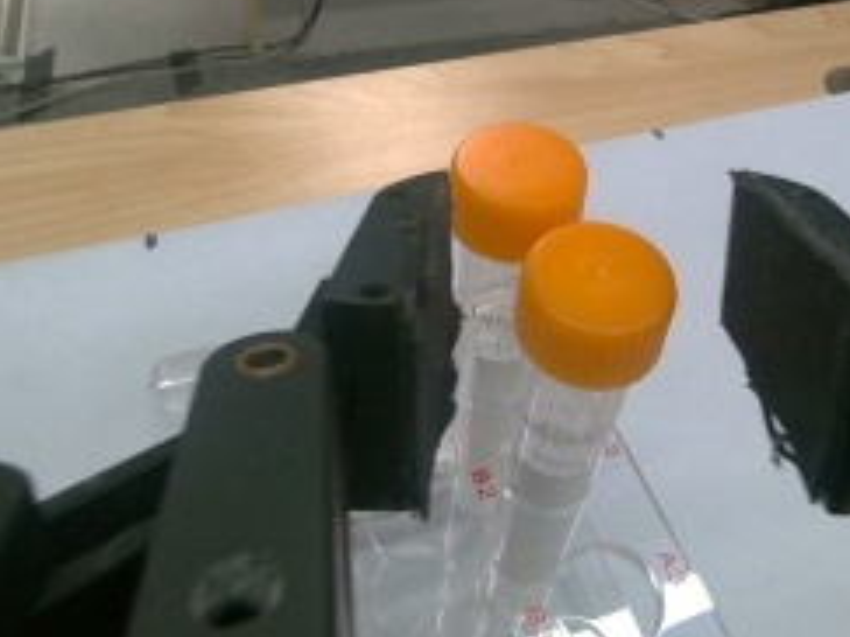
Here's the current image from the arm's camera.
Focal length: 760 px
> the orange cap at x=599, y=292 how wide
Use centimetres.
1.9 cm
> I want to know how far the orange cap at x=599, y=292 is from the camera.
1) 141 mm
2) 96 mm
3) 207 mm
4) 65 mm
2) 96 mm
